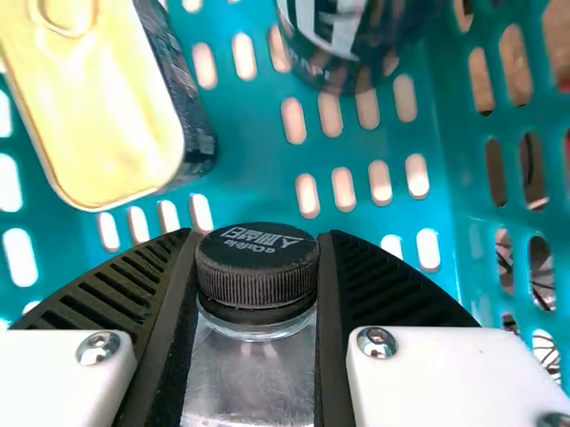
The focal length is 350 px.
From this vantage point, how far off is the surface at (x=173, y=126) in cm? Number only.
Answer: 12.5
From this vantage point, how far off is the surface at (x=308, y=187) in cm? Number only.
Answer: 17.3
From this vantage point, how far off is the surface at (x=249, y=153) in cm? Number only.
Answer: 17.4
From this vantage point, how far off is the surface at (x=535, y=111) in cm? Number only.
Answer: 10.5
